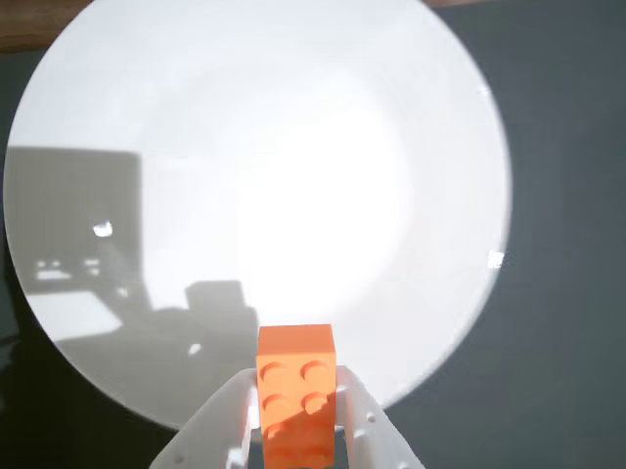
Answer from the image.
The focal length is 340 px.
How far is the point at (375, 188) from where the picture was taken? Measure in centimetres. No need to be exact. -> About 15 centimetres.
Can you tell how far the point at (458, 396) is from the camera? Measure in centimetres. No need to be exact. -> About 14 centimetres.
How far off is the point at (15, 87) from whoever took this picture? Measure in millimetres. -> About 145 millimetres.
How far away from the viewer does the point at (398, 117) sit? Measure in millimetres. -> About 141 millimetres.
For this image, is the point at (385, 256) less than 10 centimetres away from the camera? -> No.
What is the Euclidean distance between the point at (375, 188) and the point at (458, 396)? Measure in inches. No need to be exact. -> About 4 inches.
